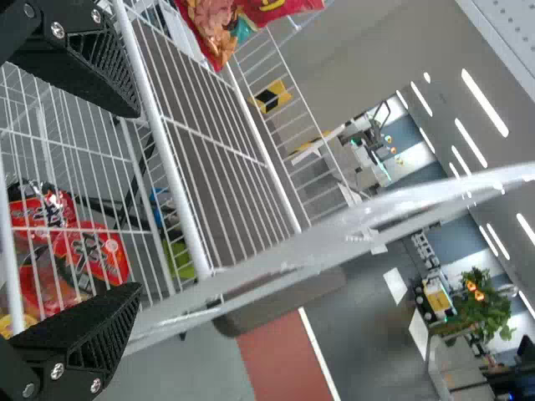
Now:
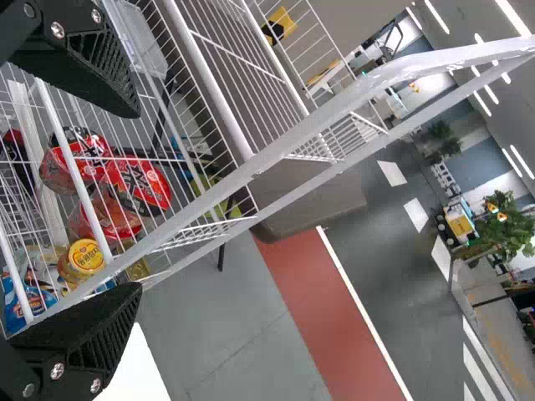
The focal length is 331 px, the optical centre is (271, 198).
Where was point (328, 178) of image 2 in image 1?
[300, 277]
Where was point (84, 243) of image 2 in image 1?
hidden
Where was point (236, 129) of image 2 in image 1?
[193, 239]
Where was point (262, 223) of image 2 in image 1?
[226, 315]
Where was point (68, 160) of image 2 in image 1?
[3, 232]
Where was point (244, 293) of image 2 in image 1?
[206, 367]
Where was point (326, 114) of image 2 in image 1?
[299, 248]
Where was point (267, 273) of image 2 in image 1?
[234, 344]
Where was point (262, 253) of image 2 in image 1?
hidden
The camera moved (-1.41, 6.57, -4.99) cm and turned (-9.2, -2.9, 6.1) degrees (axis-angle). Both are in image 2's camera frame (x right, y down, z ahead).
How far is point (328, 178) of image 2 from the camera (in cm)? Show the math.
Match in image 1: (300, 277)
Lens distortion: small
With the camera's turn undone = (300, 277) rotated by (9.2, 2.9, -6.1) degrees = (321, 219)
Shift in y = 219 - 178 = 41 px
Pixels from centre = 219 - 198 = 21 px
Depth = (focal length · move down - pixels from centre · move ahead) / shift = (331 · 6.57 - 21 · (-4.99)) / 41 = (2174.67 - (-104.79)) / 41 = 2279.46 / 41 = 55.6 cm
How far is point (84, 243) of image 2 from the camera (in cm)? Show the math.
Match in image 1: hidden, so can't triangulate
Depth by eye ≈ 66.0 cm
